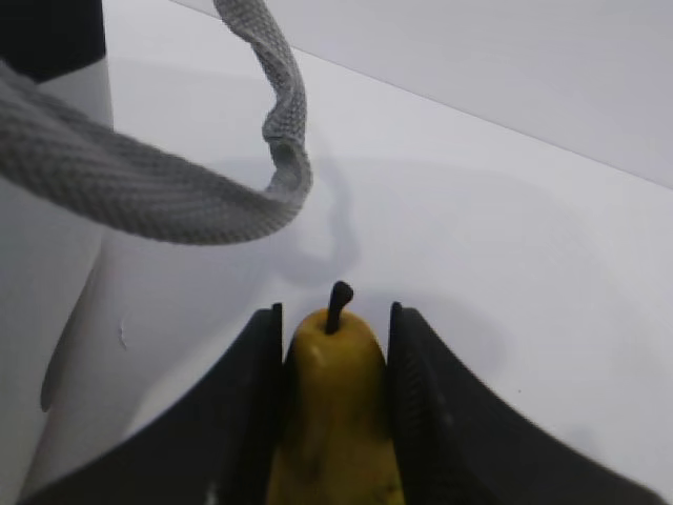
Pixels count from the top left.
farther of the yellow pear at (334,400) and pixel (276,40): Pixel (276,40).
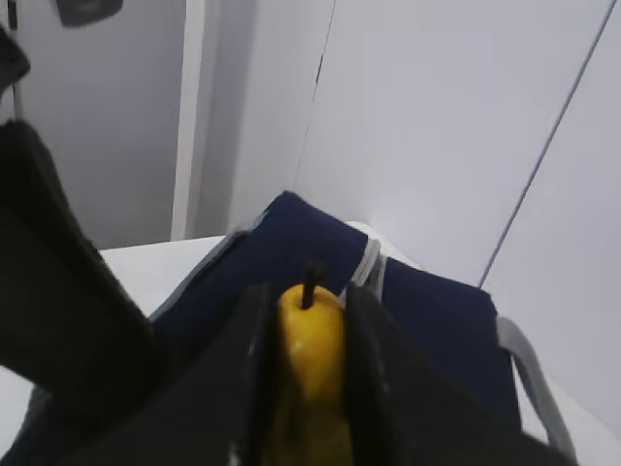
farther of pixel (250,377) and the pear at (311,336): The pear at (311,336).
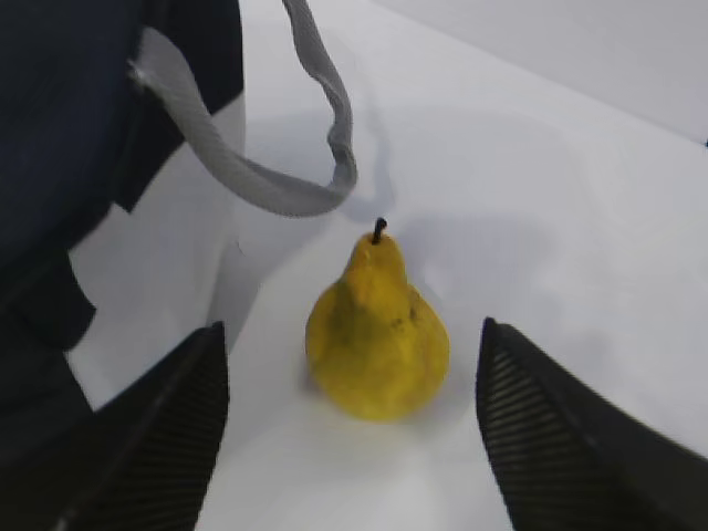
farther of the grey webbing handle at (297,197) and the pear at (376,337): The pear.
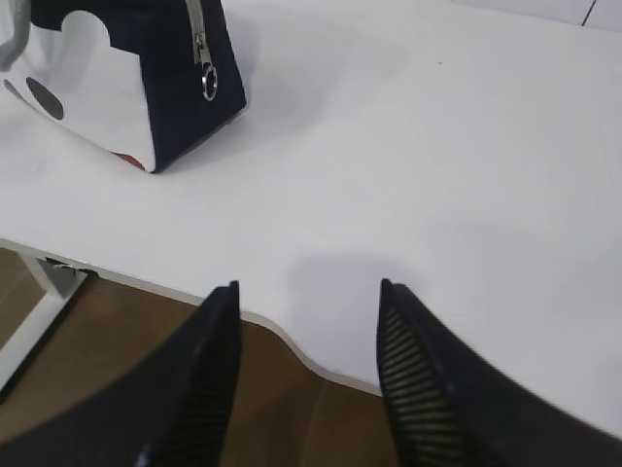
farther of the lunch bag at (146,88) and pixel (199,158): Pixel (199,158).
